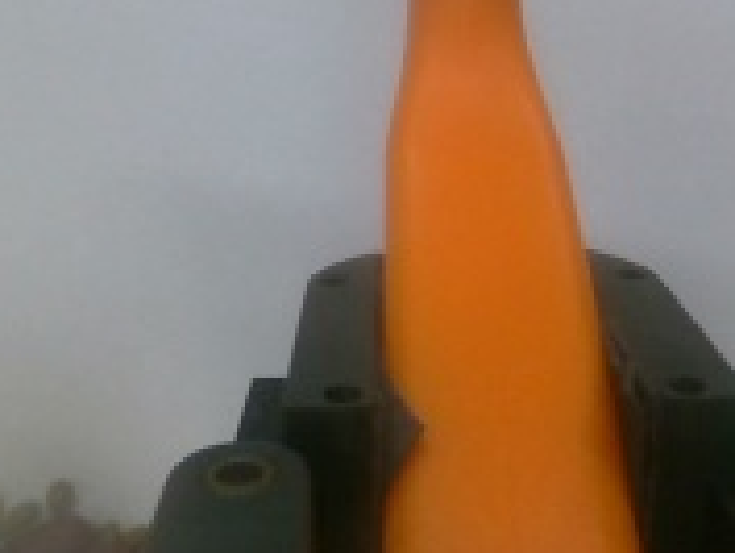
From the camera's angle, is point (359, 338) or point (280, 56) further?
point (280, 56)

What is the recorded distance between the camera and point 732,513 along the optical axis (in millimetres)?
70

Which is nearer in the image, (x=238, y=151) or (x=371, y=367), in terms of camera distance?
(x=371, y=367)

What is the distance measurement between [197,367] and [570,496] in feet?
0.369

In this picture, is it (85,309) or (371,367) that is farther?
(85,309)

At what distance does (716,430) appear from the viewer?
73 mm

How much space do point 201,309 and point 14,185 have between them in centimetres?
6.2

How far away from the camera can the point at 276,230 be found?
0.198 meters

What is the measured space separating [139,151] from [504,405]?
0.521 ft

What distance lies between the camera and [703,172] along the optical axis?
0.203 metres

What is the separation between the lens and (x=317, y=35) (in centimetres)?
24.4

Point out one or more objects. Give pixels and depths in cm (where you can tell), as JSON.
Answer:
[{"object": "beans", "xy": [35, 546], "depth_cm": 15.2}, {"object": "brush", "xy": [479, 297]}]

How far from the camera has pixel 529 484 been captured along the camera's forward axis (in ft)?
0.244

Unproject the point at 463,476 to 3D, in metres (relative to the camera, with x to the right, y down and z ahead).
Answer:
(0.008, 0.017, 0.076)

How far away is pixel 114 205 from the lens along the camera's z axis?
20.6 cm

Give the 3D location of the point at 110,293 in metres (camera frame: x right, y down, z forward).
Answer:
(-0.053, 0.003, 0.188)

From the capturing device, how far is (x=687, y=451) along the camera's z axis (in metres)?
0.074

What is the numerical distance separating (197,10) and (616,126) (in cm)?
12.2
